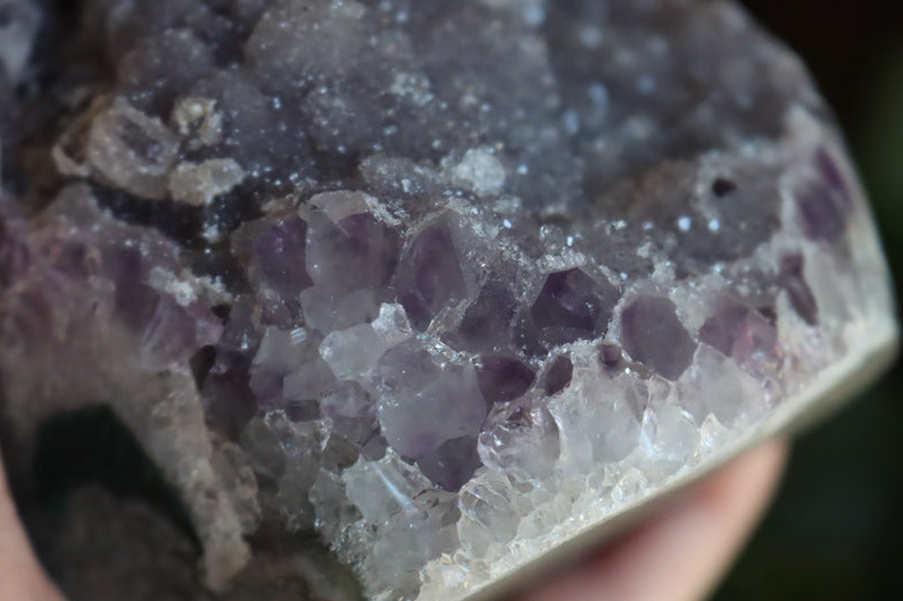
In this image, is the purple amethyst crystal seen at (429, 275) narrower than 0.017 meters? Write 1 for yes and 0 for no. 1
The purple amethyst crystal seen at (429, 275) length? 0.01 meters
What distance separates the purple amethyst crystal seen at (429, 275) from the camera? 0.15 meters
